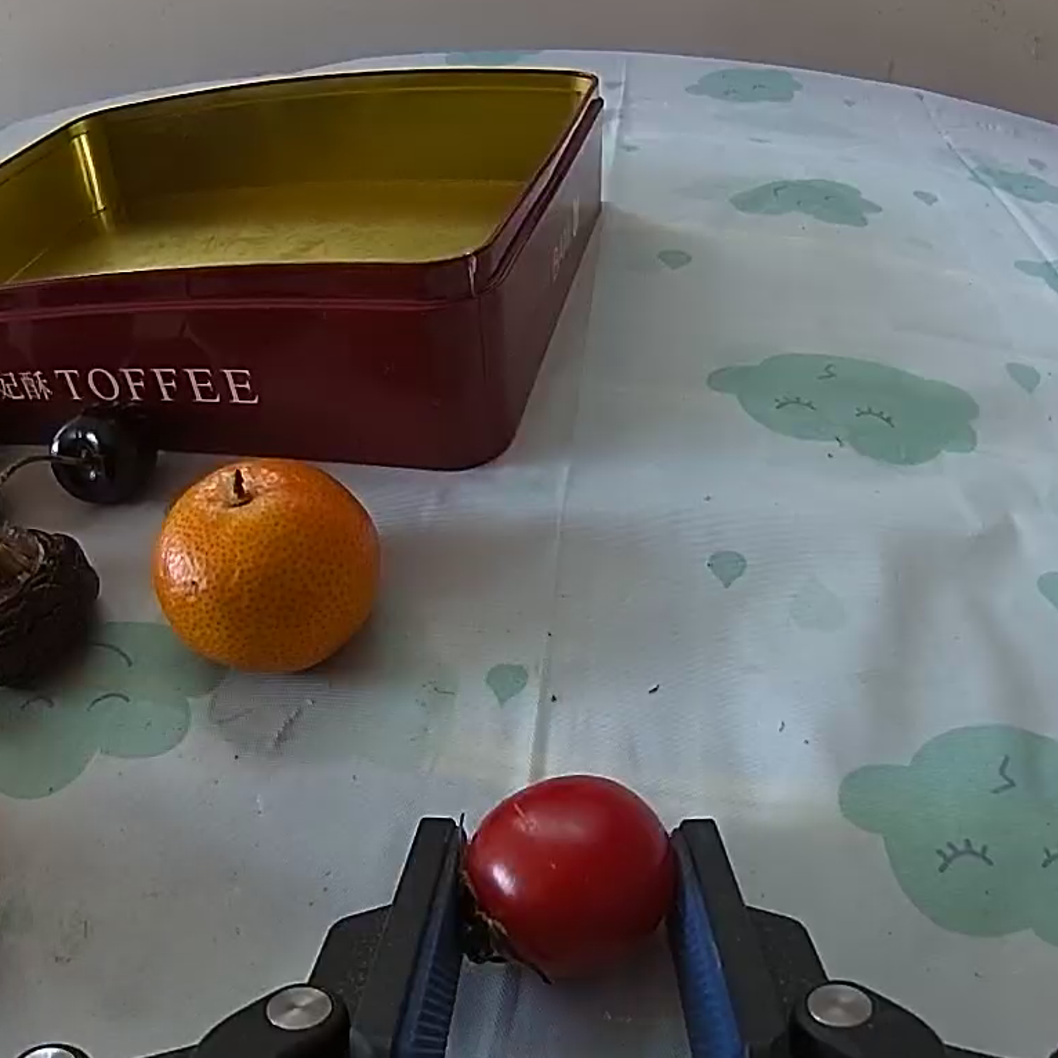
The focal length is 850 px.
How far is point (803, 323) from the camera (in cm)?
23.3
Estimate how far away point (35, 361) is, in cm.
17.5
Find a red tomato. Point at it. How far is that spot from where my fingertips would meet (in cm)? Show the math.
Where the fingertips would meet: at (574, 867), depth ≈ 12.9 cm
Red tomato: at (573, 874), depth ≈ 10.4 cm
Forward = object depth - fingertip depth = 10.4 - 12.9 = -2.5 cm
Right of the fingertips ≈ 0.0 cm
Down from the fingertips ≈ -0.6 cm
Straight-line distance = √(forward² + right² + down²) = √((-2.5)² + 0.0² + (-0.6)²) = 2.6 cm
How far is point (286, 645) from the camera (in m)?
0.140
